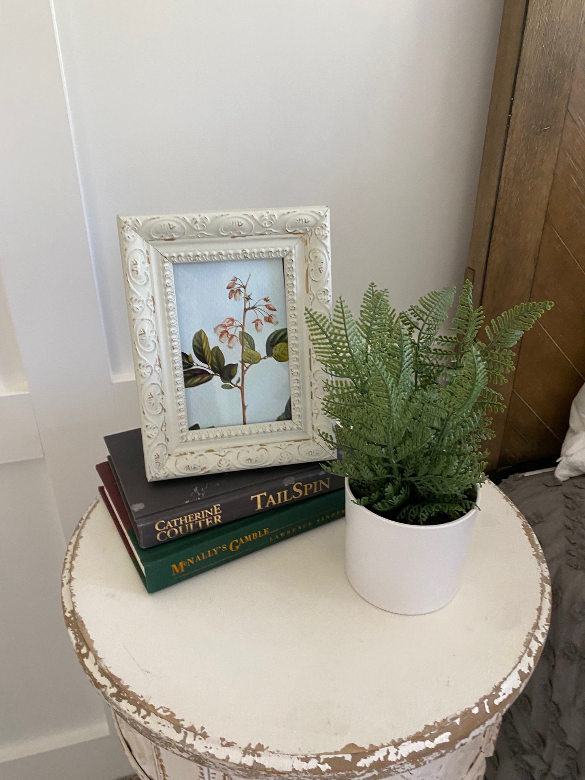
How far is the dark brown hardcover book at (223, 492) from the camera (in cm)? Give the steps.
Edges: (137, 541), (342, 479)
Actual span ≈ 25.4 cm
Span in pixels = sqrt((342 - 137)^2 + (541 - 479)^2) = 214 px
Focal length ≈ 530 px
Distance = focal length * actual span / span in pixels = 530 * 25.4 / 214 = 62.9 cm
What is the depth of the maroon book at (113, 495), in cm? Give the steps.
Edges: (101, 462), (128, 530)
Actual span ≈ 9.4 cm
Span in pixels = sqrt((128 - 101)^2 + (530 - 462)^2) = 73 px
Distance = focal length * actual span / span in pixels = 530 * 9.4 / 73 = 68.2 cm
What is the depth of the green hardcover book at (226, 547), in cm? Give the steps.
Edges: (115, 524), (343, 507)
Actual span ≈ 27.5 cm
Span in pixels = sqrt((343 - 115)^2 + (524 - 507)^2) = 229 px
Distance = focal length * actual span / span in pixels = 530 * 27.5 / 229 = 63.6 cm
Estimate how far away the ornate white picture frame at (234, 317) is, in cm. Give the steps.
Edges: (224, 211), (224, 472)
Actual span ≈ 30.6 cm
Span in pixels = 472 - 211 = 261 px
Distance = focal length * actual span / span in pixels = 530 * 30.6 / 261 = 62.1 cm
